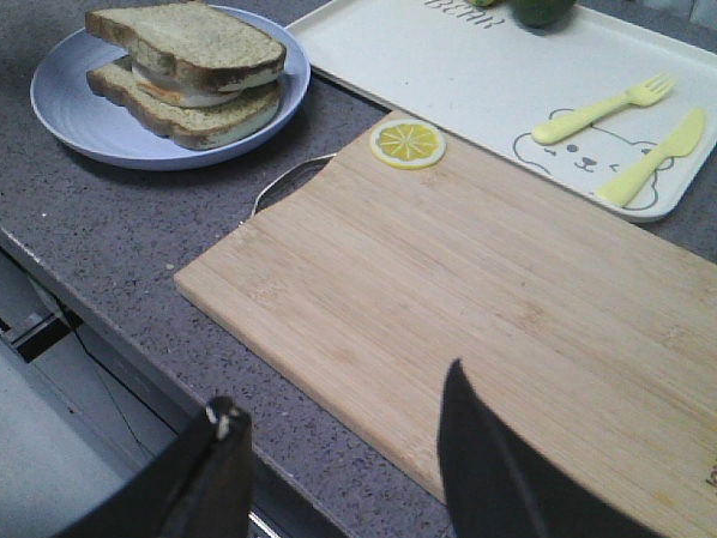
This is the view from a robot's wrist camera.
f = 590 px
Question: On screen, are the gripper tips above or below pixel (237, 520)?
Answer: above

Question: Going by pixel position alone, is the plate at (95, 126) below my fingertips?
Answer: no

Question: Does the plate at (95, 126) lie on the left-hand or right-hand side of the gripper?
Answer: left

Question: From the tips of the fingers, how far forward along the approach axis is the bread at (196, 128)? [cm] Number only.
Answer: 36.6

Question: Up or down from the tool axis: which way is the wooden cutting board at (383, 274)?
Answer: down

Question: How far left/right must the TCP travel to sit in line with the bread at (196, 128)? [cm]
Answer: left 10.8

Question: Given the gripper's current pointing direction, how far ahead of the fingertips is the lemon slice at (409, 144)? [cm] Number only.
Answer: 36.2

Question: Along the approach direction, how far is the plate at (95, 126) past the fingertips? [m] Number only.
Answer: 0.398

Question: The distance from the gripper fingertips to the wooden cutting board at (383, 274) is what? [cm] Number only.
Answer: 26.3

